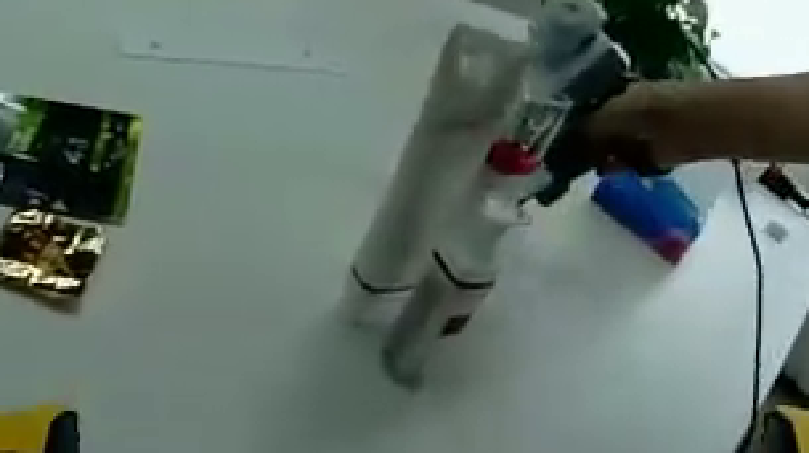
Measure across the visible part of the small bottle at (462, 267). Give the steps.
True size ≈ 14.9 cm
Edges: (401, 382), (526, 149)
Size in pixels = √((526 - 401)² + (382 - 149)²) = 264 px
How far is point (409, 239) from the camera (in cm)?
30.0
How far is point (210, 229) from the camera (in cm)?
34.3
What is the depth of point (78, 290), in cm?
25.0
